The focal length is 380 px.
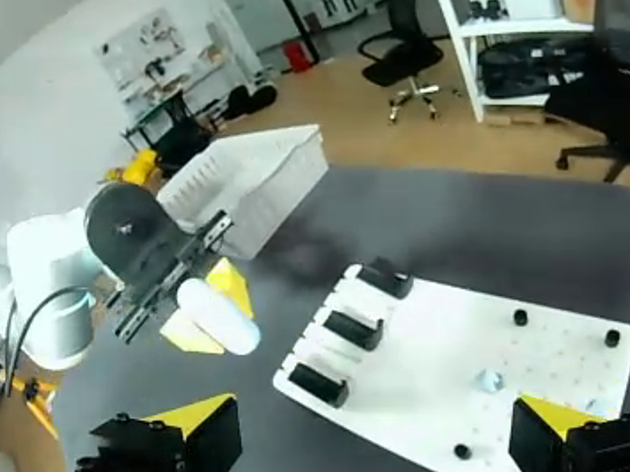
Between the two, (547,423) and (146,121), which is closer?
(547,423)

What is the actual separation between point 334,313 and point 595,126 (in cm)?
116.0

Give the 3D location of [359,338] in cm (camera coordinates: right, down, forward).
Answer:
(3.7, 8.9, 31.7)

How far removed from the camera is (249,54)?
4.846 metres

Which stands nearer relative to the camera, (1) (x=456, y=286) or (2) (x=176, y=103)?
(1) (x=456, y=286)

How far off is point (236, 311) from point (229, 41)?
17.410 feet

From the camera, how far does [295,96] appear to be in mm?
3879

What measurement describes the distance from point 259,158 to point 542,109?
174.9 centimetres

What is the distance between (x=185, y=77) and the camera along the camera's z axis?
427.8cm

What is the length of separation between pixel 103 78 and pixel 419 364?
4626 millimetres

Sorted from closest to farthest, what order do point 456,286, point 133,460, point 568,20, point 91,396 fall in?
point 133,460 < point 456,286 < point 91,396 < point 568,20

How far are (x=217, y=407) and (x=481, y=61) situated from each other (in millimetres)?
2105

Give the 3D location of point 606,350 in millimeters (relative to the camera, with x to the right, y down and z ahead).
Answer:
(215, 84, 210)

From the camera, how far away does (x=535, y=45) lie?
5.073 feet

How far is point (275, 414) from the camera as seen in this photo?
330mm

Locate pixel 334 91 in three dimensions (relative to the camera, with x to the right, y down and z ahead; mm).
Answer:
(142, -1383, 3413)

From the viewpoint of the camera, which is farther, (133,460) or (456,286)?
(456,286)

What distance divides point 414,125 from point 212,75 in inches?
132.39

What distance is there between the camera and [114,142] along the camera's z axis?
383.1cm

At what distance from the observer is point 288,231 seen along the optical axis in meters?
0.548

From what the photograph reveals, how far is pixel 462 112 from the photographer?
209.5 cm

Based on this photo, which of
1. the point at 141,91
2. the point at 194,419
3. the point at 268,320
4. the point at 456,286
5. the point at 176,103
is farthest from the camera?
the point at 141,91

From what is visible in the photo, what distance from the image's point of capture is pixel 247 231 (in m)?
0.529
